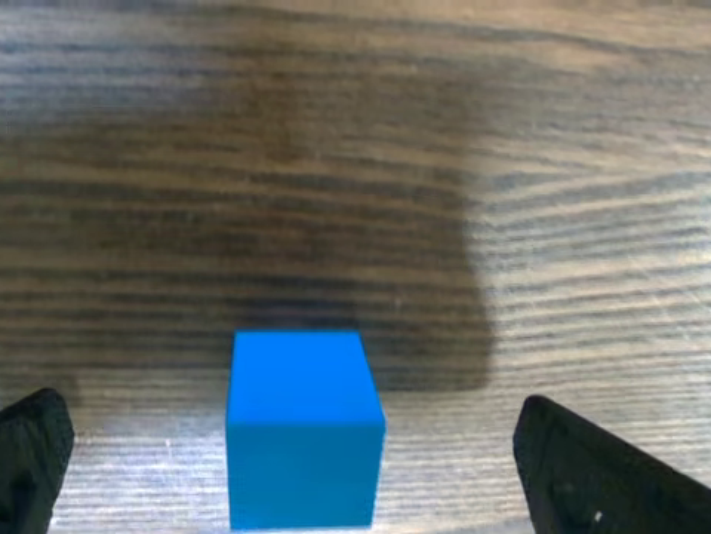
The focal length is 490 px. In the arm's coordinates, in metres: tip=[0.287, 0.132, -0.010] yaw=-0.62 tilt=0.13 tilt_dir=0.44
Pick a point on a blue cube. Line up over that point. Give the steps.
Blue cube: pixel (304, 423)
Spot straight below the gripper: (292, 421)
Gap right in the image ~ 0.001 m
Gap up in the image ~ 0.016 m
Image right, in the arm's axes = (cos(yaw), sin(yaw)) = (cos(-0.62), sin(-0.62)) = (0.814, -0.581)
Image up, in the arm's axes = (-sin(yaw), cos(yaw)) = (0.581, 0.814)
Move = gap right * image right + gap up * image up = 0.001 * (0.814, -0.581) + 0.016 * (0.581, 0.814) = (0.010, 0.012) m
Target = tip + move = (0.287, 0.132) + (0.010, 0.012) = (0.297, 0.144) m
Distance to move = sqrt(0.010**2 + 0.012**2) = 0.016 m
Lined up before the move (within 0.02 m)? 0.016 < 0.02, so yes
